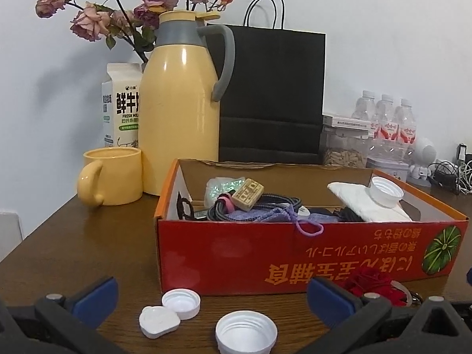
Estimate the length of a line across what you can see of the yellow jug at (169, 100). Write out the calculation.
Actual span ≈ 13.2 cm
Edges: (139, 95), (219, 109)
Span in the image = √((219 − 139)² + (109 − 95)²) = 81 px
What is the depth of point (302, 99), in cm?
57.0
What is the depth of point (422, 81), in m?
0.648
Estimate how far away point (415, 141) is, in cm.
66.7
